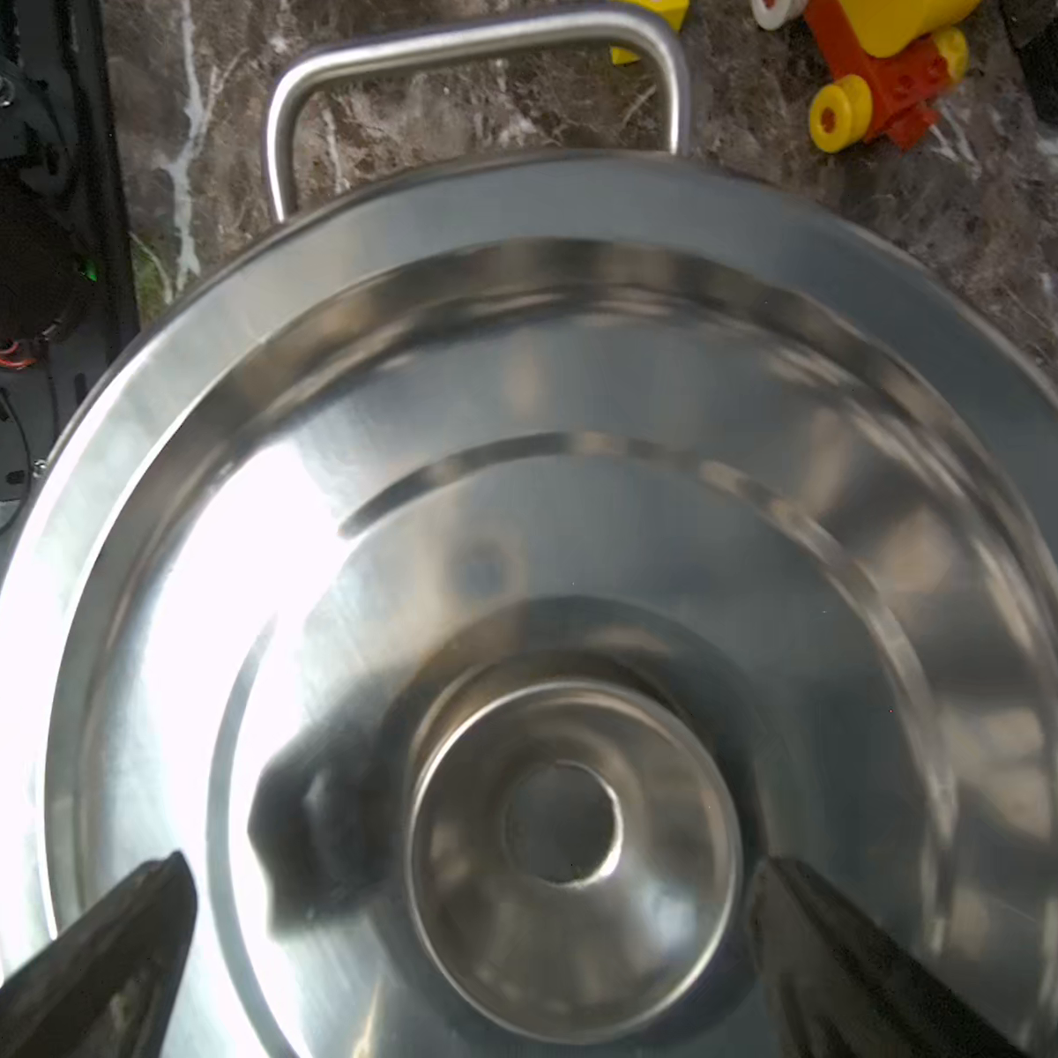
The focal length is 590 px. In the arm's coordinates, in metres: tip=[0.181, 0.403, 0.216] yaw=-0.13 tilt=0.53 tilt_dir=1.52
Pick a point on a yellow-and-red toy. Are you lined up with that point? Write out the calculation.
Yellow-and-red toy: pixel (891, 46)
Going straight down, the gripper lands at: (485, 683)
Error right in the image ≈ 0.172 m
Error up in the image ≈ 0.261 m
Image right, in the arm's axes = (cos(yaw), sin(yaw)) = (cos(-0.13), sin(-0.13)) = (0.992, -0.130)
Image up, in the arm's axes = (-sin(yaw), cos(yaw)) = (0.130, 0.992)
Move = error right * image right + error up * image up = 0.172 * (0.992, -0.130) + 0.261 * (0.130, 0.992) = (0.205, 0.237) m
Goal = tip + move = (0.181, 0.403) + (0.205, 0.237) = (0.386, 0.640) m
Length of the move = sqrt(0.205^2 + 0.237^2) = 0.313 m
Lined up (within 0.02 m)? 0.313 >= 0.02, so no
